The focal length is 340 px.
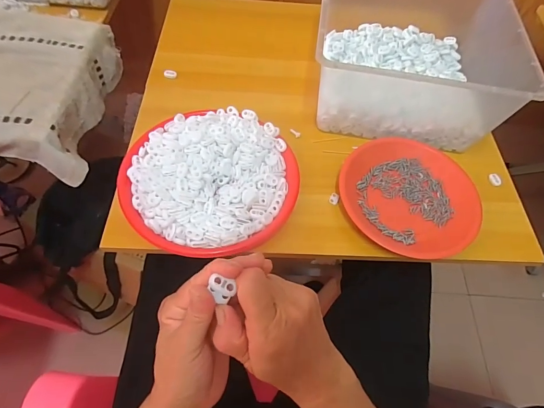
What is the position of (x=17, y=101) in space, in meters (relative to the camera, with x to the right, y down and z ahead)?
(-0.398, -0.161, 0.530)

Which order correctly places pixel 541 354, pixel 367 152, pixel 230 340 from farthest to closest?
1. pixel 541 354
2. pixel 367 152
3. pixel 230 340

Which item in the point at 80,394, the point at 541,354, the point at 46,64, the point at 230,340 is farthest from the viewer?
the point at 541,354

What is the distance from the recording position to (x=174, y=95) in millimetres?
581

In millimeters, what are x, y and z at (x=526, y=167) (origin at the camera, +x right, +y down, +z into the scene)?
(758, -109, 1011)

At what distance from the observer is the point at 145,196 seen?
0.44 metres

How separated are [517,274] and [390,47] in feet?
2.51

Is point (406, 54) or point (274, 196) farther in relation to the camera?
point (406, 54)

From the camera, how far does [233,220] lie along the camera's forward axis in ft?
1.44

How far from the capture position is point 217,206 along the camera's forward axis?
0.45m

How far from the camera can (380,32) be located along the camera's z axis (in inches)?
24.41

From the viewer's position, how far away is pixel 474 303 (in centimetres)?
92.5

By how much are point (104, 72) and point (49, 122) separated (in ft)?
0.62

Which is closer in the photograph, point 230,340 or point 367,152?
point 230,340

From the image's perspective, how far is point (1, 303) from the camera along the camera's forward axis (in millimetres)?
623

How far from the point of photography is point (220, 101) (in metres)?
0.60

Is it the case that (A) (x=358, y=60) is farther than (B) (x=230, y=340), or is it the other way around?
(A) (x=358, y=60)

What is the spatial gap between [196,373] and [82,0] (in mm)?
711

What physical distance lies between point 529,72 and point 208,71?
0.49 metres

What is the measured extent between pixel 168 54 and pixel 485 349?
100.9 cm

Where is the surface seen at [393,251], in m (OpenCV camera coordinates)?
(0.157, 0.062, 0.439)

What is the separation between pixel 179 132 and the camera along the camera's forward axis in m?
0.48

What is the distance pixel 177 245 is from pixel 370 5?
54.3 centimetres
